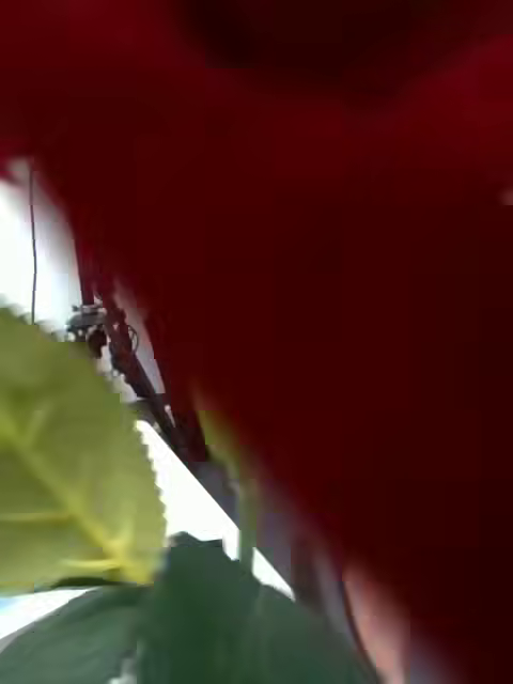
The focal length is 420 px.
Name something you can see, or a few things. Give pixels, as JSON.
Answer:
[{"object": "red bloom", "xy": [353, 266]}]

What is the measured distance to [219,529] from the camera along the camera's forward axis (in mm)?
702

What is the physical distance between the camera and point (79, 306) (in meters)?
1.141
